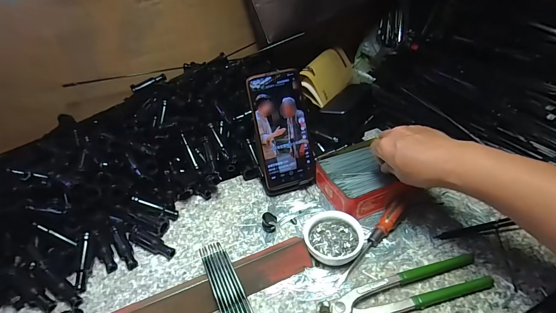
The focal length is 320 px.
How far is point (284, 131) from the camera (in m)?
0.454
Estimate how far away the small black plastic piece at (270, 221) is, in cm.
42.9
